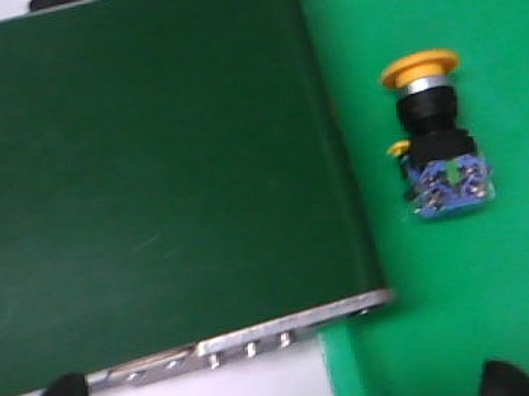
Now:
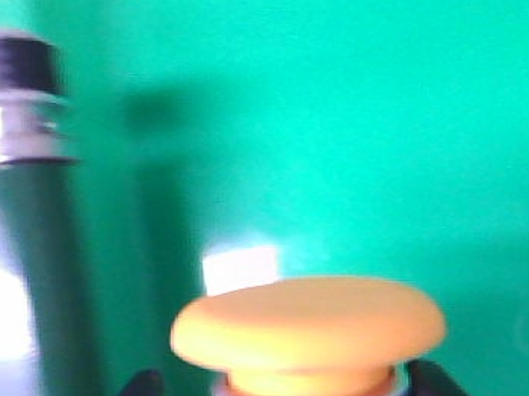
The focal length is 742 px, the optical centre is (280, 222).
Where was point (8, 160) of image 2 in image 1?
out of view
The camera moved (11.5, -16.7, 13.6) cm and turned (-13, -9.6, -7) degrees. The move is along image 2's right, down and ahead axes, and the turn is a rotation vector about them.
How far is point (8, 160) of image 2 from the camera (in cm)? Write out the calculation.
Same point in image 1: out of view, so can't triangulate
Depth by eye ≈ 14.8 cm
